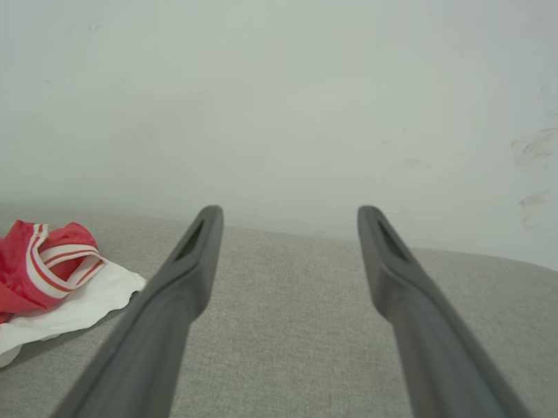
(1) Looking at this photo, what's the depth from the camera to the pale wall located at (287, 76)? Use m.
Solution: 0.534m.
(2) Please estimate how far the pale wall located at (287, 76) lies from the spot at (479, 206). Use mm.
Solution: 401mm.
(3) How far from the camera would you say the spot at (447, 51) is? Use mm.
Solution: 490mm.
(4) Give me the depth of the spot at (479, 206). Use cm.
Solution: 58.4cm.
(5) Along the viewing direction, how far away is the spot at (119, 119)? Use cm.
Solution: 60.4cm.
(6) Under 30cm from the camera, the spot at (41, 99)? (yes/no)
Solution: No.
